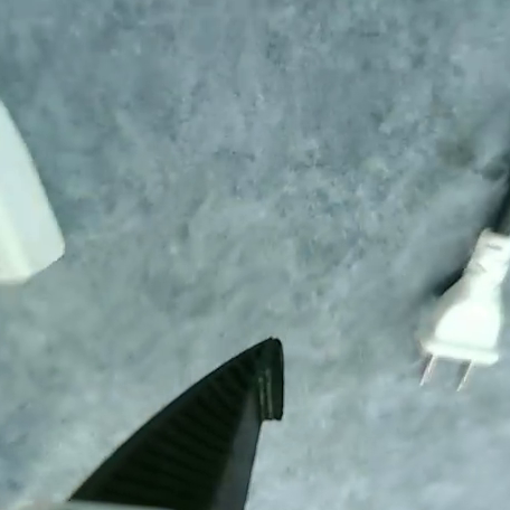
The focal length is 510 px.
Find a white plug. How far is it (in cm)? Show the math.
Pixel: (462, 334)
Endpoints: (438, 304), (502, 313)
Size in the image = √((502 − 438)² + (313 − 304)²) = 65 px
Real size ≈ 2.1 cm
Distance = focal length × real size / size in the image = 510 × 2.1 / 65 = 16.5 cm
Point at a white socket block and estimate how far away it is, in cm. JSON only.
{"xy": [21, 239], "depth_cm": 16.2}
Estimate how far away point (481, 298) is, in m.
0.164
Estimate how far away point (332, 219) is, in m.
0.165
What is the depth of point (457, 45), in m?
0.140
